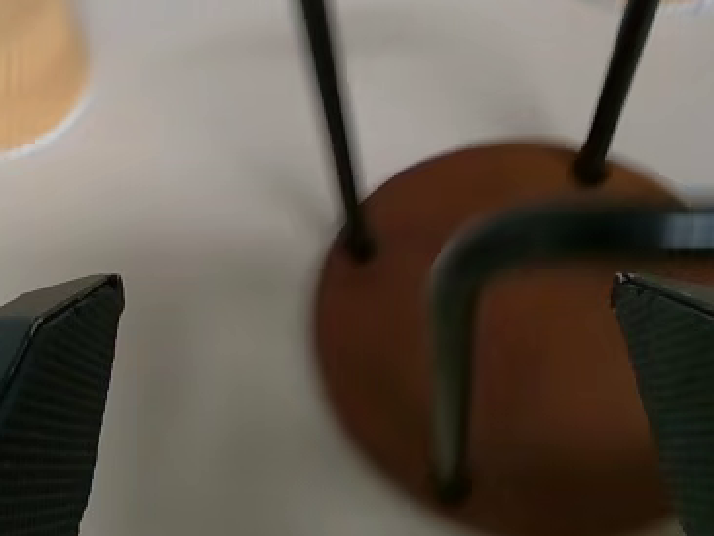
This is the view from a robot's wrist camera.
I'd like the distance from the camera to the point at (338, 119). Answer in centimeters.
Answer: About 15.4 cm.
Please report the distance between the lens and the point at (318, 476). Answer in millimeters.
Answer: About 183 mm.
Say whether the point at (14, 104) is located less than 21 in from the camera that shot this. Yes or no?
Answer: Yes.
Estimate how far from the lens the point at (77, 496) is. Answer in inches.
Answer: About 3.3 in.
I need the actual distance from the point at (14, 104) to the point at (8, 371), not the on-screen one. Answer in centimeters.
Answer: About 18.4 cm.
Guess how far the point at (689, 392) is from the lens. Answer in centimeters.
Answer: About 9.0 cm.
